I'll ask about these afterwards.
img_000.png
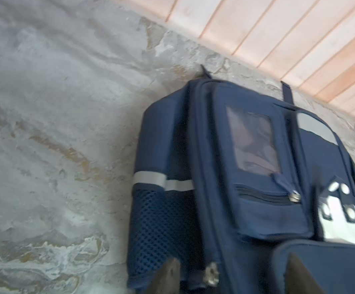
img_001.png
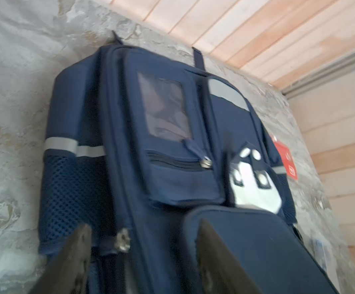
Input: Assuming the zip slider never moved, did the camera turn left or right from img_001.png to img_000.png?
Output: left
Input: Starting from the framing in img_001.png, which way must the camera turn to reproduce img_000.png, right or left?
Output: left
